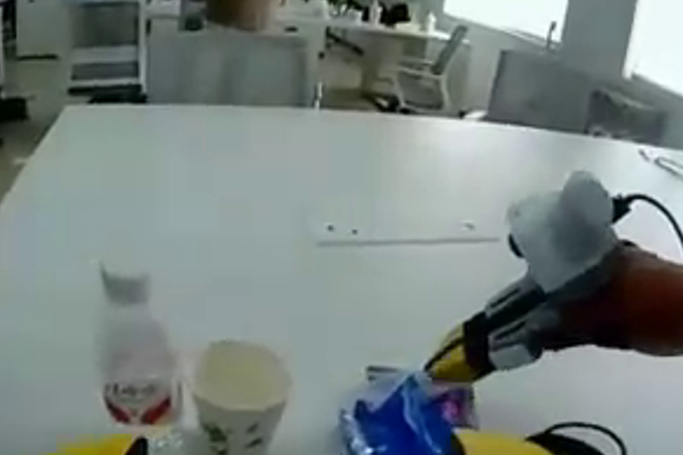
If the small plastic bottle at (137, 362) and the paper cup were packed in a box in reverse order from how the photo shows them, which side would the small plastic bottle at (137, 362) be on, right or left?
Right.
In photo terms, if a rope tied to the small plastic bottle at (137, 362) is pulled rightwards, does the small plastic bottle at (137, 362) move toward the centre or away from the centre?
Toward the centre.
